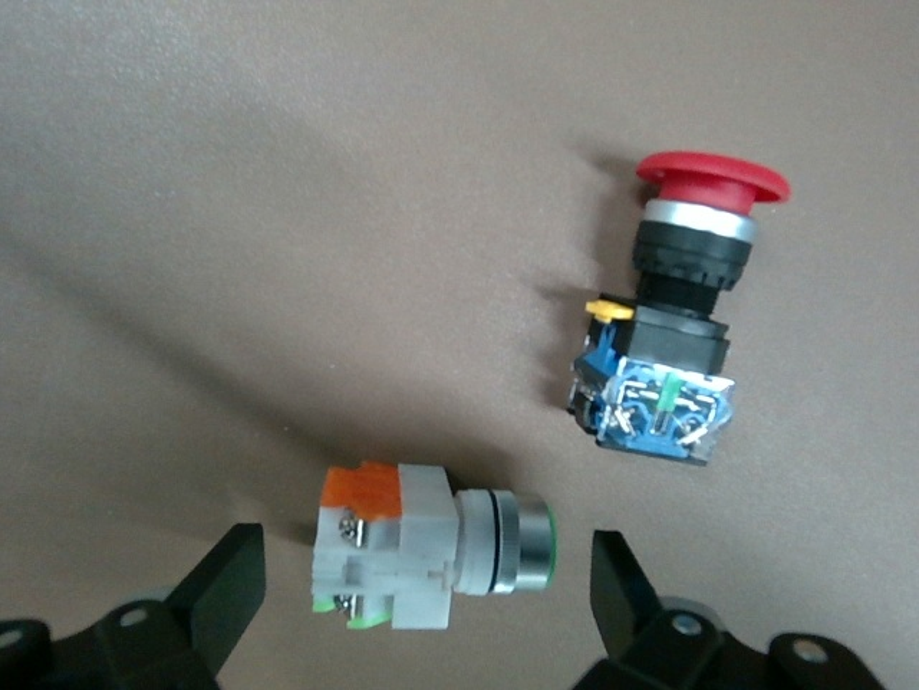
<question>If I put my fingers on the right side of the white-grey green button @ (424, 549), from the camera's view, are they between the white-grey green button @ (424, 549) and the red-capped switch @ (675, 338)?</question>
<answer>Yes</answer>
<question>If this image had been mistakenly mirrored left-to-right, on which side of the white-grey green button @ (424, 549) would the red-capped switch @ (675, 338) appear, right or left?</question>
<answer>Left</answer>
